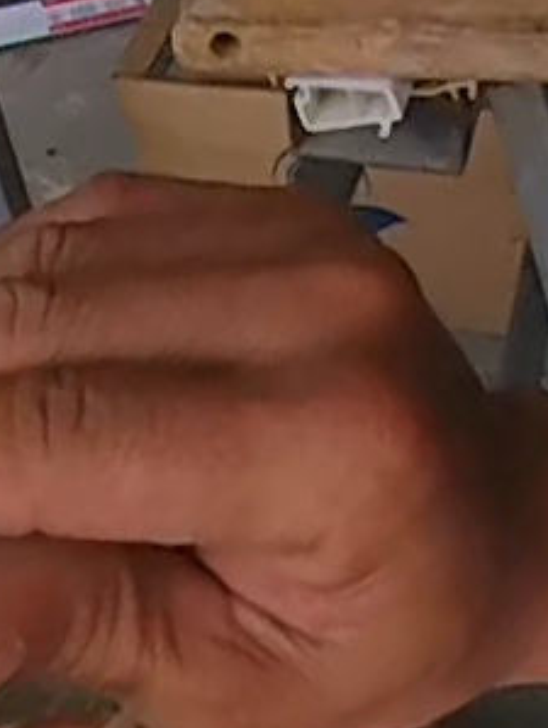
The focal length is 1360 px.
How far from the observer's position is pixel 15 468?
6.96 inches

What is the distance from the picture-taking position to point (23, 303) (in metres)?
0.192

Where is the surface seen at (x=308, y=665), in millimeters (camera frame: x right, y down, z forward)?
(5, 44, 204)

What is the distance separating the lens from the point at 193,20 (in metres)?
0.388

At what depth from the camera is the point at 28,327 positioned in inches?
7.52

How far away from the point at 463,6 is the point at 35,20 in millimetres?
1140

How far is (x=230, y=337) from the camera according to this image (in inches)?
7.73

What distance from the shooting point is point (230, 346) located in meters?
0.196

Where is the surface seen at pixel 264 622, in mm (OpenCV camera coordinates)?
(-1, 38, 205)

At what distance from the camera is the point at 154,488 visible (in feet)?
0.597

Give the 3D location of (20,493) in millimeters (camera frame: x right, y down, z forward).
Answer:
(-32, 16, 177)

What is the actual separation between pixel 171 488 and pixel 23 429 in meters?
0.021

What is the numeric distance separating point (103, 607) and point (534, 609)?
90 millimetres

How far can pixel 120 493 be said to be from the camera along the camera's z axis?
18.1 cm

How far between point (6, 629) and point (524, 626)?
0.105m

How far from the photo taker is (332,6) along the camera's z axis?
0.384 metres

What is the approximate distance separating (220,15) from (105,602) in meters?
0.236

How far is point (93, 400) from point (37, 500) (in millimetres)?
15
